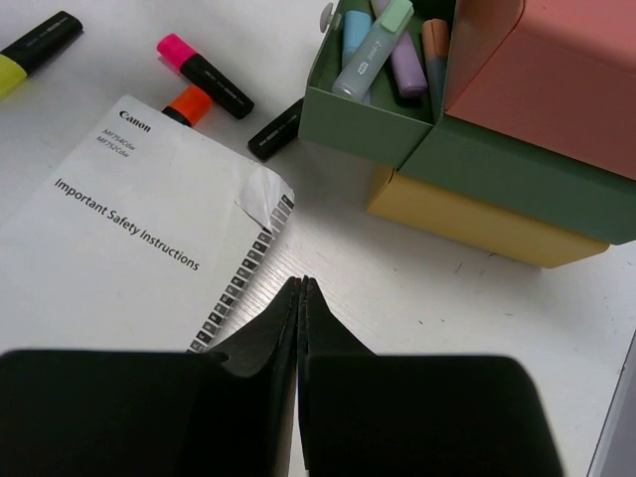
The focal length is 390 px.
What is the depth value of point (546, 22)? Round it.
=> Roughly 17 cm.
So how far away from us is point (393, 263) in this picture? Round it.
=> The camera is 36 cm from point (393, 263).
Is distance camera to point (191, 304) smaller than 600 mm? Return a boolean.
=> true
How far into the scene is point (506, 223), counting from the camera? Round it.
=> The camera is 32 cm from point (506, 223).
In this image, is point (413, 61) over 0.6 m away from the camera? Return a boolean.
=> false
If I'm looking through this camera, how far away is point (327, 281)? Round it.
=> Maybe 34 cm.
